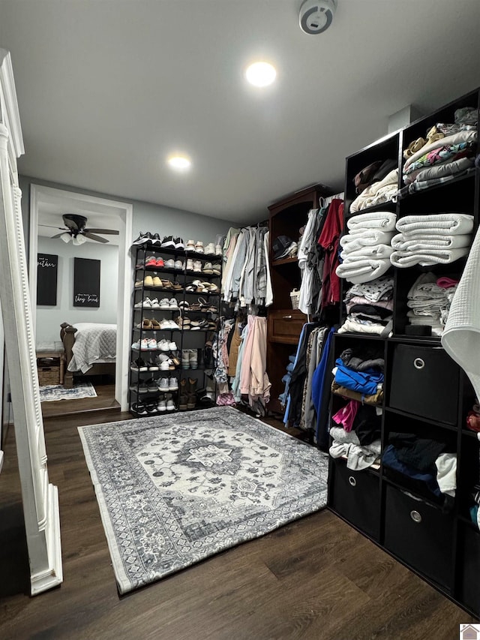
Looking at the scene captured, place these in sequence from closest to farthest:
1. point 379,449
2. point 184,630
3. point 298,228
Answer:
point 184,630
point 379,449
point 298,228

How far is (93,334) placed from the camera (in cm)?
502

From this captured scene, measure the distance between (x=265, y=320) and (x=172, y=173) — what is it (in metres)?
1.80

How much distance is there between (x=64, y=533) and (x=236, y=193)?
10.3 feet

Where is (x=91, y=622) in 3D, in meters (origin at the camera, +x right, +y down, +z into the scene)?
(-0.55, 1.11, 1.17)

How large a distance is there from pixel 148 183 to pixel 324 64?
2.10 meters

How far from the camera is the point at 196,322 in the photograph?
395cm

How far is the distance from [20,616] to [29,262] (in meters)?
2.97

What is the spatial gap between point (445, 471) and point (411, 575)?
1.76ft

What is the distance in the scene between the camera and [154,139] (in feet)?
7.80

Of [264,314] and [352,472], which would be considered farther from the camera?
[264,314]

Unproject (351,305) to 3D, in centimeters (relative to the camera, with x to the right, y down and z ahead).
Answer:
(65, -8, 187)

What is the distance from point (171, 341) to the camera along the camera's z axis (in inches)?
155

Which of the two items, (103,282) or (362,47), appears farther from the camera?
(103,282)

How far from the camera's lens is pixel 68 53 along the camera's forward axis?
162 cm

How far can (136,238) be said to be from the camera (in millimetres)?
3799

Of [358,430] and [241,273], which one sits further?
[241,273]

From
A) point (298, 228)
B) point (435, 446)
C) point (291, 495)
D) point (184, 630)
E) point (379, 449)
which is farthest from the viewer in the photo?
point (298, 228)

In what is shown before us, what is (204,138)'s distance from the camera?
2.36 meters

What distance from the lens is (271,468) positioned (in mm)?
2359

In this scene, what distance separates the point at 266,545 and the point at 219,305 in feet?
9.49

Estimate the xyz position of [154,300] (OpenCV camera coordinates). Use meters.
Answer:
(-1.01, -0.23, 3.75)

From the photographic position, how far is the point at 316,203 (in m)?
3.09
